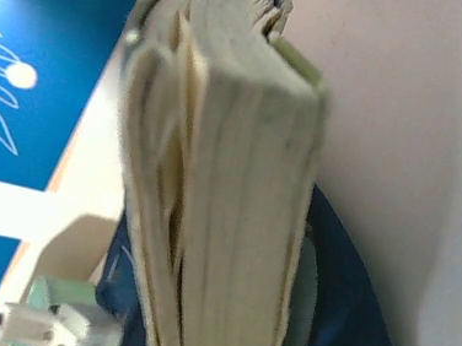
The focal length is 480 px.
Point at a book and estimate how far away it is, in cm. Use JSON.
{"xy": [223, 109], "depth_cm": 4.4}
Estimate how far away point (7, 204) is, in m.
0.75
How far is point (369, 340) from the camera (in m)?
0.32
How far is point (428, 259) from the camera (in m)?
0.32
